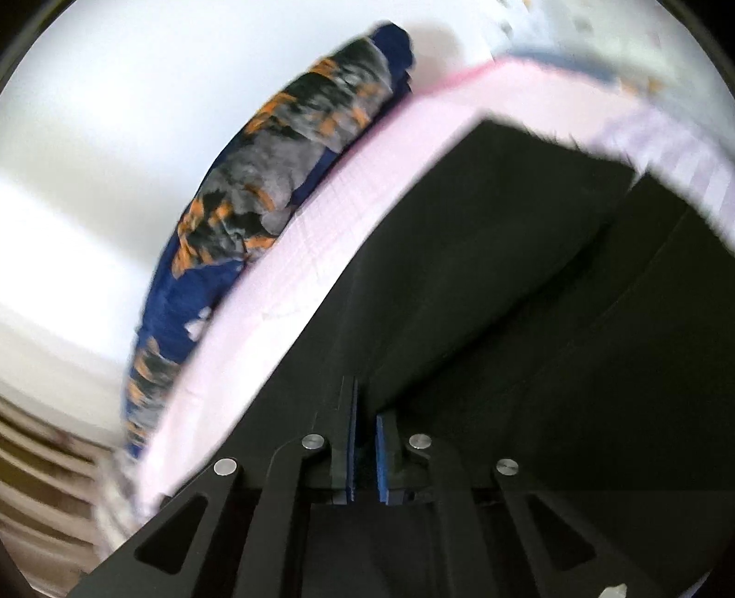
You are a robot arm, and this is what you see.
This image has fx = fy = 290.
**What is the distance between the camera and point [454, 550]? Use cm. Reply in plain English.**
The distance between the lens and point [454, 550] is 4 cm.

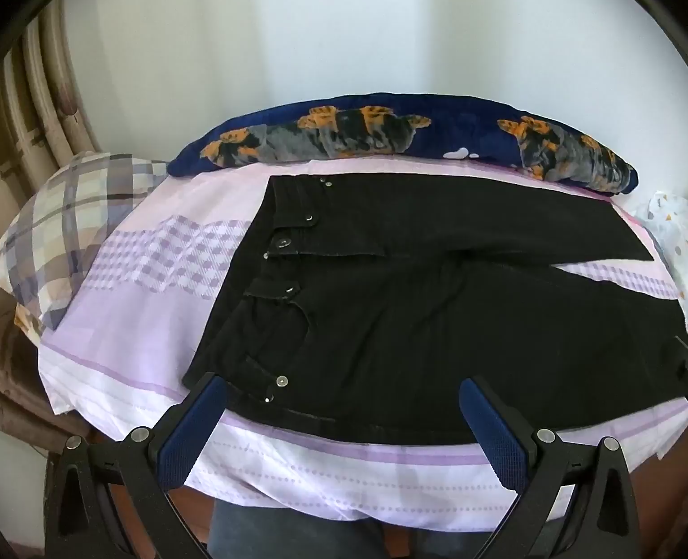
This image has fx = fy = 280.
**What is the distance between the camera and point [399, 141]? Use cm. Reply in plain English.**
The distance between the lens and point [399, 141] is 45 cm.

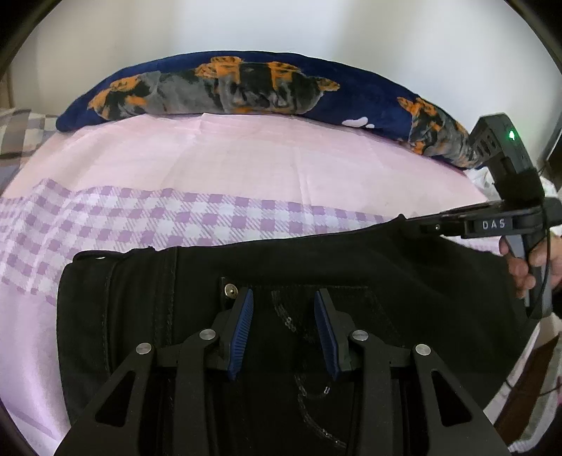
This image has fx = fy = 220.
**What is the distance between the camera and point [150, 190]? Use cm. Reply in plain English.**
The distance between the lens and point [150, 190] is 18 cm.

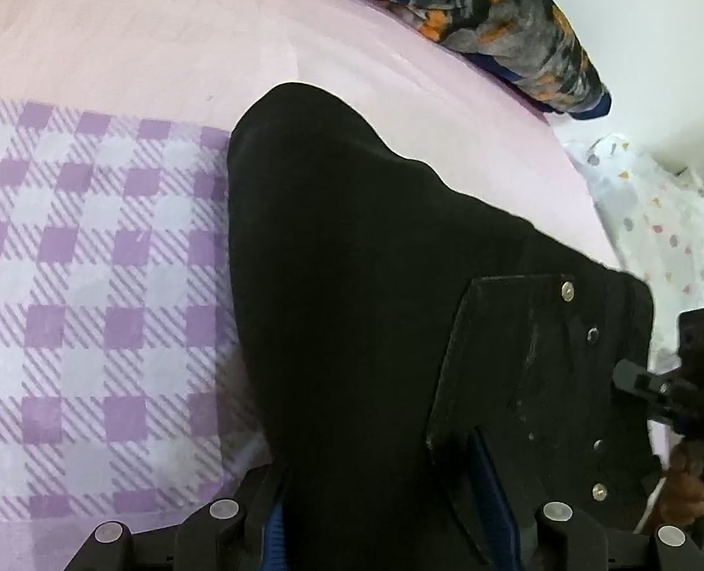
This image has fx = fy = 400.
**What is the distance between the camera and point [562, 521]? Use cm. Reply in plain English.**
The distance between the lens and point [562, 521] is 7 cm.

